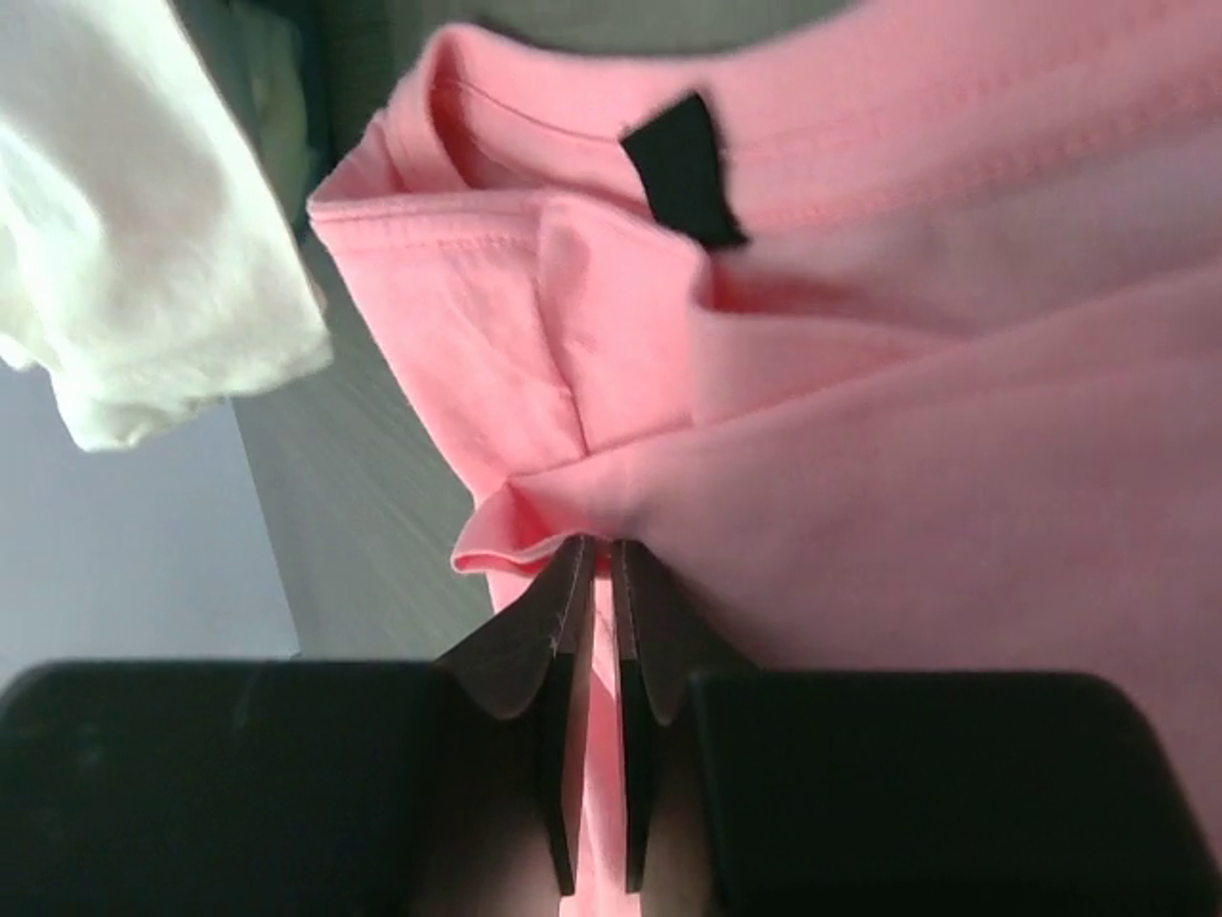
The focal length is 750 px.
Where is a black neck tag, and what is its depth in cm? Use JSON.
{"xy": [678, 169], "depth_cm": 11.0}
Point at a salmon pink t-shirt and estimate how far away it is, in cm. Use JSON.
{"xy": [917, 440], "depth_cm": 9.3}
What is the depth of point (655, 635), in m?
0.091
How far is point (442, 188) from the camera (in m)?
0.144
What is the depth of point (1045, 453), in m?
0.083
